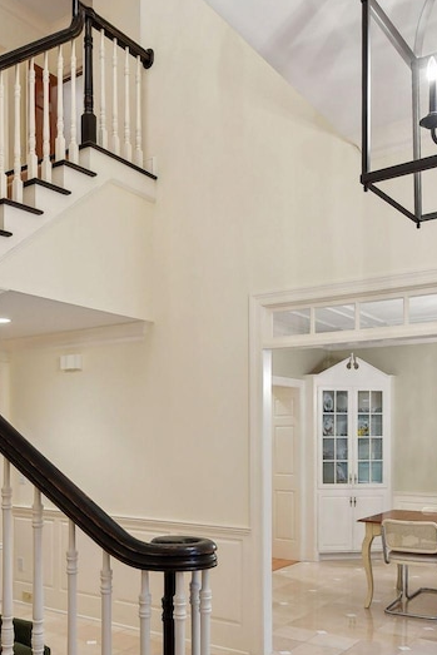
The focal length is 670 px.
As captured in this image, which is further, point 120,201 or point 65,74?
point 65,74

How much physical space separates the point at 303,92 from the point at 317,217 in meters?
1.12

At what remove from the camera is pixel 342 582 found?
22.9ft

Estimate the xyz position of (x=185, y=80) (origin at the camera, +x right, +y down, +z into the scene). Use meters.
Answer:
(-0.26, -1.80, 5.32)

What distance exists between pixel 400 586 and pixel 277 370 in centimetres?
282

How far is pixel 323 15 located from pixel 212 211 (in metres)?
2.13

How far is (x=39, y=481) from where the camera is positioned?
6.28 ft

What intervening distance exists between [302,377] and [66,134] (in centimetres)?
415

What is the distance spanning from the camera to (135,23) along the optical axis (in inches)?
261

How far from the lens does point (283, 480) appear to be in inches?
328

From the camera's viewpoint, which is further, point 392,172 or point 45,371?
point 45,371

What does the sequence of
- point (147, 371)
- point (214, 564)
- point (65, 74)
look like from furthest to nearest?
point (65, 74)
point (147, 371)
point (214, 564)

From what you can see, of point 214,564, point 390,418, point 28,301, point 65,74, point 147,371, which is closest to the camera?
point 214,564

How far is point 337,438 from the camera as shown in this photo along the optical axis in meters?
8.44

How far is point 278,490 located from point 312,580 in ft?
5.04

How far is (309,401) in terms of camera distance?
27.6 ft

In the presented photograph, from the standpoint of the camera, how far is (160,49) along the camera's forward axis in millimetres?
5490

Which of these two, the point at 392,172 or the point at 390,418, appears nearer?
the point at 392,172

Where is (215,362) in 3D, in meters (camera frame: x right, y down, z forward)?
(-0.02, 0.27, 4.92)

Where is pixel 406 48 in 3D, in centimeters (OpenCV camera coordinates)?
(60, -88, 240)

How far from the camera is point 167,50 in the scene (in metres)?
5.45

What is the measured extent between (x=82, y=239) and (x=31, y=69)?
107 cm

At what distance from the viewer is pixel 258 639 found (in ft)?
14.5
